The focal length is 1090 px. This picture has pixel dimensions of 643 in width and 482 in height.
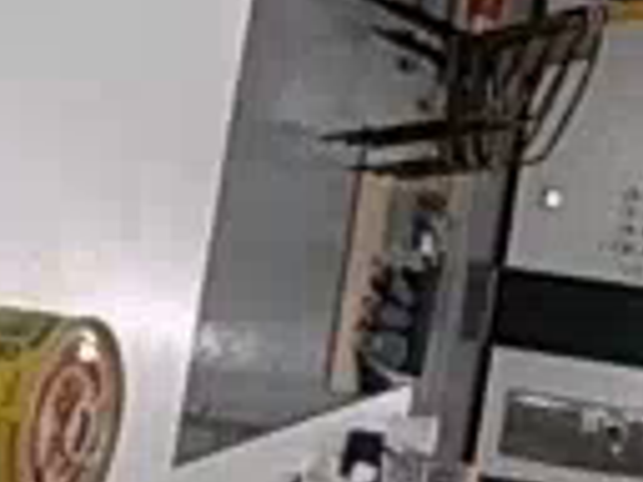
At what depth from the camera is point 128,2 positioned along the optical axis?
46.3cm

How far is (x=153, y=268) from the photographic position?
1.687 ft

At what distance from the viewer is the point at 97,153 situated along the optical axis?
450 mm

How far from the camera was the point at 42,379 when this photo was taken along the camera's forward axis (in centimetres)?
35.7

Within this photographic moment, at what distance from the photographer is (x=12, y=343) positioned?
36.5 centimetres

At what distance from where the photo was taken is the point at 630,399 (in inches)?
316.87

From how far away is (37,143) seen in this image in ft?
1.322

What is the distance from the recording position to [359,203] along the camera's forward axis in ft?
14.430

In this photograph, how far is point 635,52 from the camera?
805.9 centimetres
